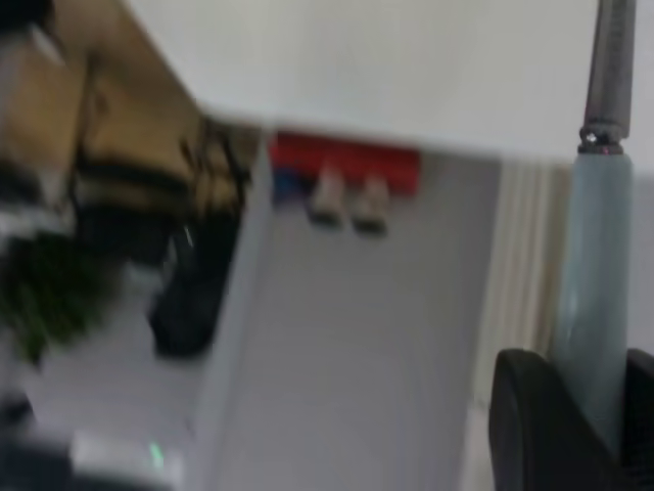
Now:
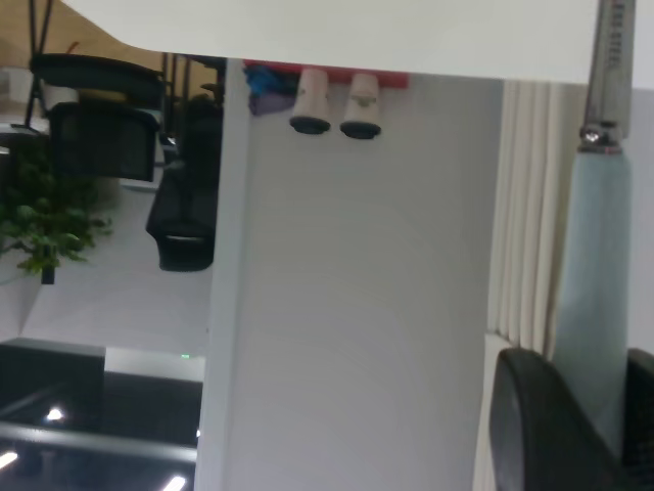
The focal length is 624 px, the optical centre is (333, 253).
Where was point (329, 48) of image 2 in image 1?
[359, 105]
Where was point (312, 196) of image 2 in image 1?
[318, 283]
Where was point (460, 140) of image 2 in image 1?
[458, 244]
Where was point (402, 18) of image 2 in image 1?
[418, 78]
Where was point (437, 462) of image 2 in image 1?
out of view
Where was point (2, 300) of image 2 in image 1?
out of view
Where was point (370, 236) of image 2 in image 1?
[369, 325]
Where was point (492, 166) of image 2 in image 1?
[486, 269]
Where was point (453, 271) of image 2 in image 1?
[446, 364]
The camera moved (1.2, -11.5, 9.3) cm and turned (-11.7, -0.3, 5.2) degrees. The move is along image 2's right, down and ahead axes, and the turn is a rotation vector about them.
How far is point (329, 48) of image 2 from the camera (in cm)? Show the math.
In image 1: (359, 105)
Lens distortion: small
With the camera's turn undone = (359, 105) rotated by (11.7, 0.3, -5.2) degrees = (344, -41)
Shift in y = -41 - 48 = -89 px
Pixels from centre = -41 - 253 = -294 px
Depth = (focal length * move down - pixels from centre * move ahead) / shift = (624 * (-11.5) - (-294) * 9.3) / (-89) = (-7176 - (-2734.2)) / (-89) = -4441.8 / (-89) = 49.9 cm
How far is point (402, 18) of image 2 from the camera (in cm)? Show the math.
In image 1: (418, 78)
Lens distortion: small
With the camera's turn undone = (418, 78) rotated by (11.7, 0.3, -5.2) degrees = (405, -78)
Shift in y = -78 - 18 = -96 px
Pixels from centre = -78 - 253 = -331 px
Depth = (focal length * move down - pixels from centre * move ahead) / shift = (624 * (-11.5) - (-331) * 9.3) / (-96) = (-7176 - (-3078.3)) / (-96) = -4097.7 / (-96) = 42.7 cm
